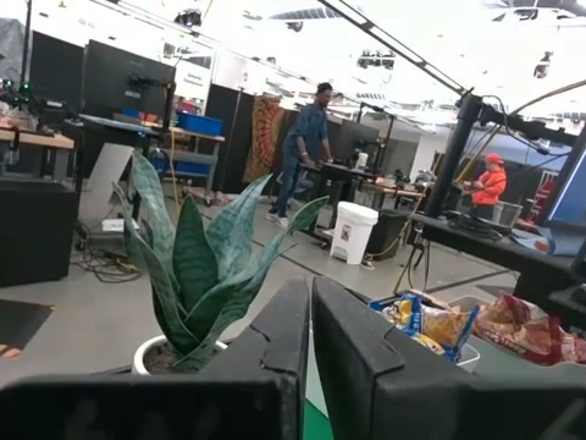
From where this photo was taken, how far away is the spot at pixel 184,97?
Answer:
555 cm
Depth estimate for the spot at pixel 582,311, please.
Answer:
90 cm
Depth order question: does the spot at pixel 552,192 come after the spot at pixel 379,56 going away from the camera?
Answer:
No
